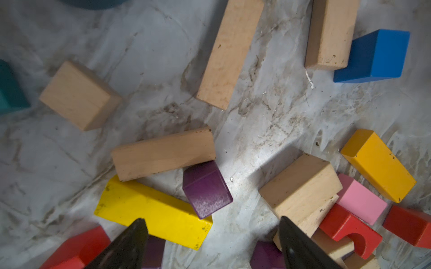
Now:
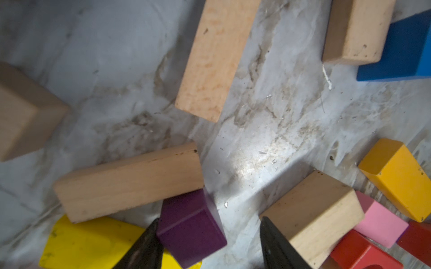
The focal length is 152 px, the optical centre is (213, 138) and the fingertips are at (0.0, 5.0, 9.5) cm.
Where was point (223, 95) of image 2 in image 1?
[230, 90]
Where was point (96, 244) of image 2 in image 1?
[135, 199]
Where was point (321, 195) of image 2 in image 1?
[306, 170]
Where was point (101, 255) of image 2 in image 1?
[138, 209]
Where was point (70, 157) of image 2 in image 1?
[119, 135]
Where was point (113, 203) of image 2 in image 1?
[150, 168]
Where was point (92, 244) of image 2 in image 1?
[132, 199]
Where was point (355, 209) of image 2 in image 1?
[334, 180]
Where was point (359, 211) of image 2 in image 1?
[338, 182]
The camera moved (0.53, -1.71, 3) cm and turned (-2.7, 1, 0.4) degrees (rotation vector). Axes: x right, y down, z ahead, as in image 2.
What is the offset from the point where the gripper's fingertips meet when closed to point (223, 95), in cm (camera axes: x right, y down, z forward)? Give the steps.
In image 1: (230, 90)
Lens distortion: small
With the camera's turn undone = (230, 90) rotated by (2.7, -1, -0.4) degrees = (227, 82)
Disparity in y = 82 - 95 = -13 px
Pixels from centre = 82 - 138 = -56 px
Depth = (focal length · move down - pixels from centre · move ahead) / disparity = (152 · (-1.71) - (-56) · 3) / (-13) = (-259.92 - (-168)) / (-13) = -91.92 / (-13) = 7.1 cm
Right of the camera = (x - centre x) · depth / focal length = (223 - 213) · 7.1 / 152 = 0.5 cm
Down from the camera = (y - centre y) · depth / focal length = (95 - 138) · 7.1 / 152 = -2.0 cm
From the fingertips = (right, down, depth) - fingertips = (0.5, -2.0, 7.1) - (0.0, 5.0, 9.5) = (0.5, -7.0, -2.4) cm
Would the fingertips close on that exact spot? no
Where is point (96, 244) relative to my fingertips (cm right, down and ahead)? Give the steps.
In image 1: (135, 199)
Lens distortion: small
With the camera's turn undone = (135, 199) rotated by (2.7, -1, -0.4) degrees = (133, 192)
Disparity in y = 192 - 244 = -52 px
Pixels from centre = 192 - 138 = 54 px
Depth = (focal length · move down - pixels from centre · move ahead) / disparity = (152 · (-1.71) - 54 · 3) / (-52) = (-259.92 - 162) / (-52) = -421.92 / (-52) = 8.1 cm
Right of the camera ≈ -6.3 cm
Down from the camera ≈ 5.3 cm
From the fingertips = (right, down, depth) - fingertips = (-6.3, 5.3, 8.1) - (0.0, 5.0, 9.5) = (-6.3, 0.3, -1.4) cm
Would the fingertips close on that exact spot? no
